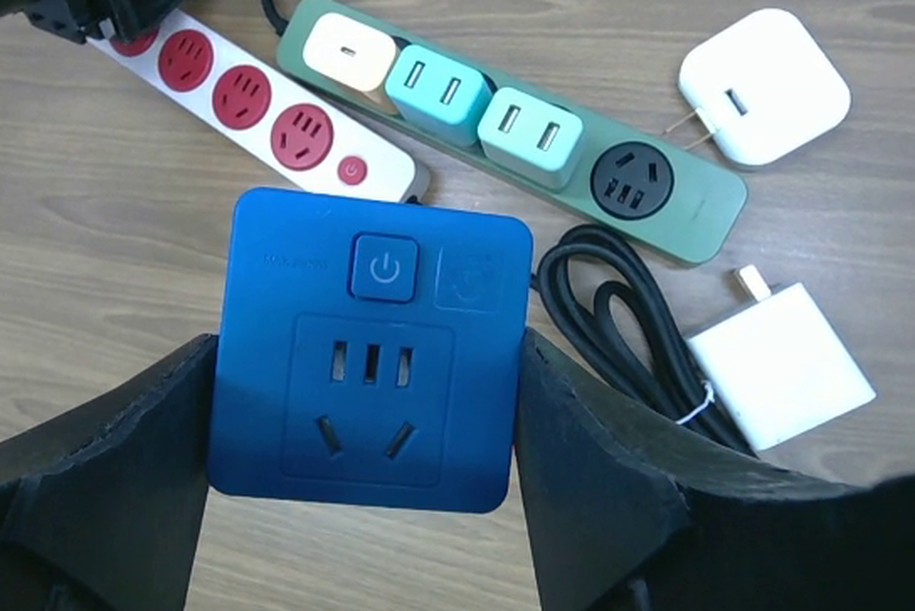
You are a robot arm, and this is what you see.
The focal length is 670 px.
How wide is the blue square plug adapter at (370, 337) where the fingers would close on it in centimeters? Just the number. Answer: 5.7
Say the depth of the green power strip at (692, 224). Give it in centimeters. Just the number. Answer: 30.0
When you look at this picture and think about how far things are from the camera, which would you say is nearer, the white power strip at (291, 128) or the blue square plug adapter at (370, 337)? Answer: blue square plug adapter
